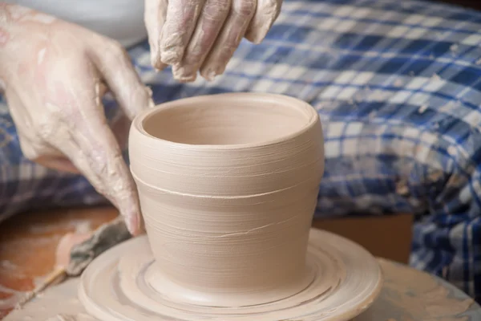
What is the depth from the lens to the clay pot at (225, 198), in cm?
79.4
